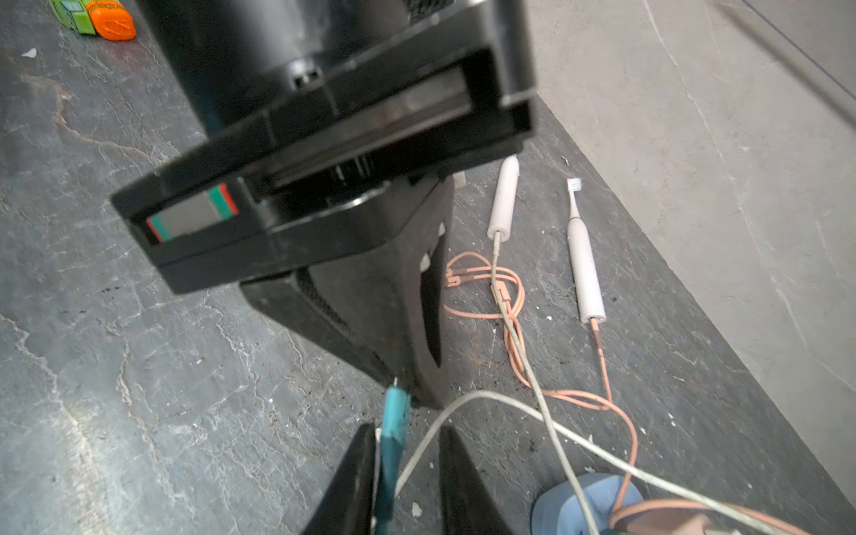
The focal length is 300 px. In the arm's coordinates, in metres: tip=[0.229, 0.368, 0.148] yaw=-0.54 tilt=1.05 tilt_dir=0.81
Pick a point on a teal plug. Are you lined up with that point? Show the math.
Teal plug: pixel (394, 416)
Going straight down, the gripper lands at: (339, 451)
Gap right in the picture: about -0.010 m (as if seen from straight overhead; perspective puts the point's pixel right of the landing spot)
Gap up in the picture: about 0.005 m
Picture right, in the arm's axes = (cos(yaw), sin(yaw)) = (cos(-0.54), sin(-0.54)) = (0.858, -0.514)
Picture up, in the arm's axes = (-sin(yaw), cos(yaw)) = (0.514, 0.858)
Move = gap right * picture right + gap up * picture up = -0.010 * (0.858, -0.514) + 0.005 * (0.514, 0.858) = (-0.006, 0.009) m
New position = tip + move = (0.229, 0.368) + (-0.006, 0.009) = (0.223, 0.377) m
Distance to move = sqrt((-0.006)^2 + 0.009^2) = 0.011 m
Lined up (within 0.02 m)? 0.011 < 0.02, so yes
